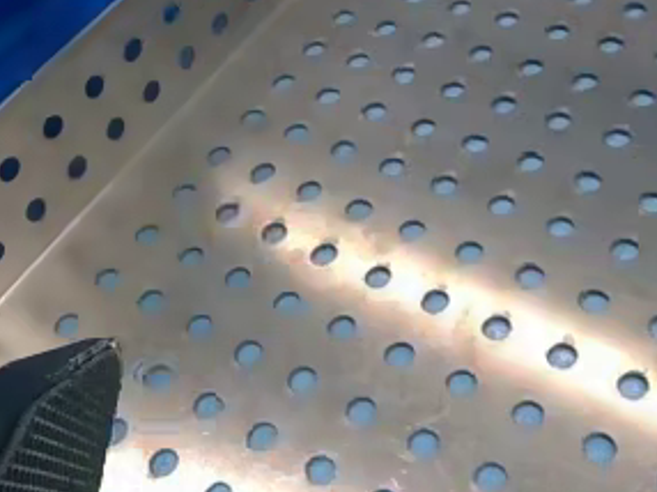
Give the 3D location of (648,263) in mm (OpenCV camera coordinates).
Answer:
(74, 4, 210)

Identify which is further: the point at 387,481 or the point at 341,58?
the point at 341,58

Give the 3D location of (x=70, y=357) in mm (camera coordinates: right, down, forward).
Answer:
(-26, 11, 91)

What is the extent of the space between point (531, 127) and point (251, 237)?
3.13 inches

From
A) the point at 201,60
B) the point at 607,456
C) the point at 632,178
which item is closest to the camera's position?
the point at 607,456

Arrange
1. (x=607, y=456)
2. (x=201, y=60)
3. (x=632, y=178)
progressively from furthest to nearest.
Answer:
1. (x=201, y=60)
2. (x=632, y=178)
3. (x=607, y=456)

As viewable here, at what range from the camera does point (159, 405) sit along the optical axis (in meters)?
0.206

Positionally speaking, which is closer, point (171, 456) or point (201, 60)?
point (171, 456)

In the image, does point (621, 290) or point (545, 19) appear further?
point (545, 19)

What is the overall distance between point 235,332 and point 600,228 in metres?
0.091

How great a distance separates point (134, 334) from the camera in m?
0.219

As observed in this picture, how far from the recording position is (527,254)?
217mm

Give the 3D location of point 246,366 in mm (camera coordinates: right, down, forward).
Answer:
(-19, 28, 209)

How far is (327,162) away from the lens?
24.4 cm

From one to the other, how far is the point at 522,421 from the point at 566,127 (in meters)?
0.086

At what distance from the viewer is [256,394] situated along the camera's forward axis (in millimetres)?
205

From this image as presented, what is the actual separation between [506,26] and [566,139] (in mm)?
49

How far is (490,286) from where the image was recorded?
0.698ft

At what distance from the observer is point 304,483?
190mm

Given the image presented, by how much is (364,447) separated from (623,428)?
0.054 m

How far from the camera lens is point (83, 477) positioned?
89 mm

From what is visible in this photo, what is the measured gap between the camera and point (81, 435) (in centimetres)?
8.9

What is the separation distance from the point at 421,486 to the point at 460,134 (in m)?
0.099
